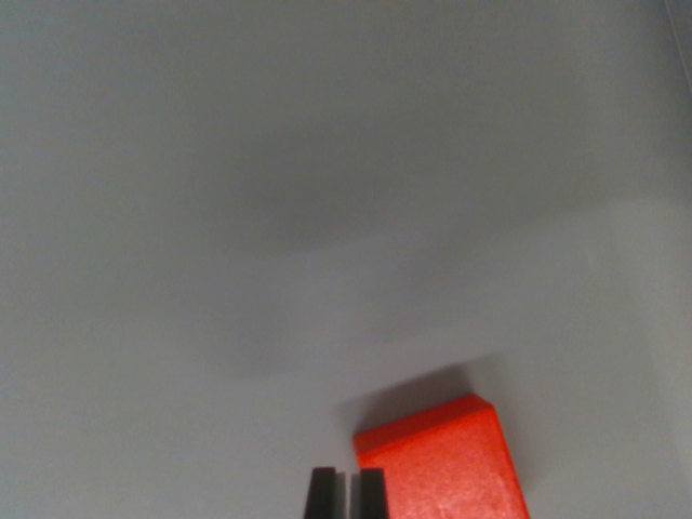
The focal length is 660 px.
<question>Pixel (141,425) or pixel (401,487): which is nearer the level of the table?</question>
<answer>pixel (141,425)</answer>
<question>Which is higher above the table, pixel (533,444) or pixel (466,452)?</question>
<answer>pixel (466,452)</answer>
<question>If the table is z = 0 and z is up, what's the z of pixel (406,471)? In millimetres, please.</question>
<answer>20 millimeters</answer>
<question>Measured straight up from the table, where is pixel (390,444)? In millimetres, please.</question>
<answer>18 millimeters</answer>
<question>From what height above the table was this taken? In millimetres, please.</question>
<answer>212 millimeters</answer>
